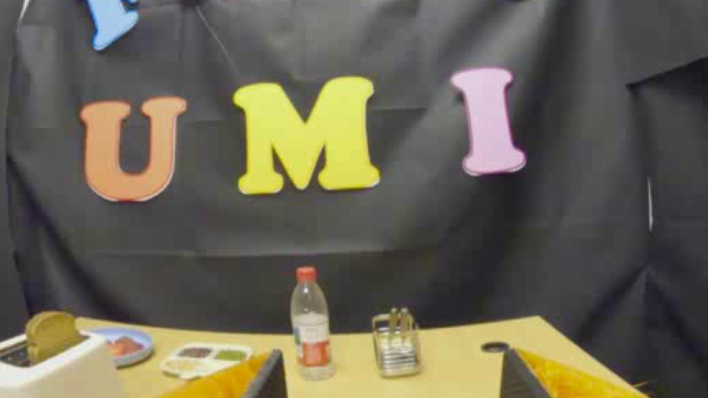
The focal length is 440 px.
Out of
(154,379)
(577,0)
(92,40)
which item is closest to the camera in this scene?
(154,379)

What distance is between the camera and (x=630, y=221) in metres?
0.97

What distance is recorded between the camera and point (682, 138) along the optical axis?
2.642 ft

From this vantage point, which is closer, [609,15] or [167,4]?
[609,15]

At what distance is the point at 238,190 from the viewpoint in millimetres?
1096

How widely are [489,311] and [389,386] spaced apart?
495 mm

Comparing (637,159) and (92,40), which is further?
(92,40)

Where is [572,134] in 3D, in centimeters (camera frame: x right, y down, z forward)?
(55.0, -18.2, 101.7)

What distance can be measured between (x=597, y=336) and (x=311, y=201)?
864mm

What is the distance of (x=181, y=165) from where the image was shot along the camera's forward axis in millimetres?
1096

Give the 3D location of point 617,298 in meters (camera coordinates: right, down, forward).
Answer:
(0.683, 0.320, 0.998)

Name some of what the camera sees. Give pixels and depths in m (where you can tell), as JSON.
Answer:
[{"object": "small dish", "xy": [126, 346], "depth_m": 0.781}, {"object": "compartment tray", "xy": [205, 365]}, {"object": "small metal rack", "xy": [396, 343], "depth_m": 0.719}, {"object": "white toaster", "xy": [43, 378]}, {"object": "clear bottle", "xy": [311, 325]}]

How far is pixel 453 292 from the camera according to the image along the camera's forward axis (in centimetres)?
108.1

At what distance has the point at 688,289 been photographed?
0.80 meters

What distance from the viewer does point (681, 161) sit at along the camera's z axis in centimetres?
81.8

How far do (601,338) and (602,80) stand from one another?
0.80 metres

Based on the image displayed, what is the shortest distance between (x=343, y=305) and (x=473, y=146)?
21.76 inches

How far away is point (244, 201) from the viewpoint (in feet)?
3.59
